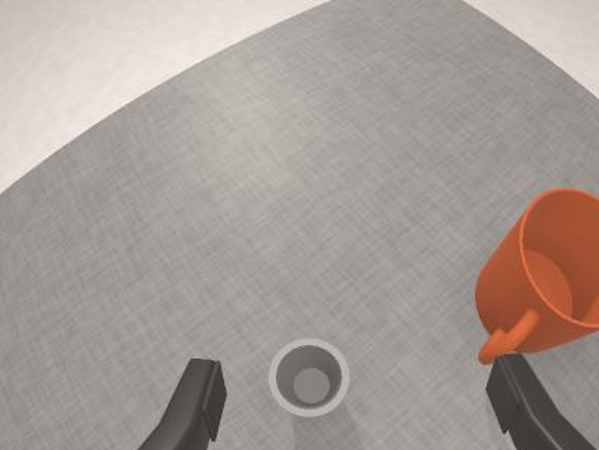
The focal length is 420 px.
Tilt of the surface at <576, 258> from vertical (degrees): 3
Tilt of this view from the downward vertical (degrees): 28
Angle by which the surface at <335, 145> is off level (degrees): 0
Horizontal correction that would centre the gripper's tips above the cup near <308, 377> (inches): 1.0
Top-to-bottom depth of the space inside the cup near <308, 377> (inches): 2.1
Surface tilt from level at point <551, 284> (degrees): 0
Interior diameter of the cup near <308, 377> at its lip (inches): 1.5
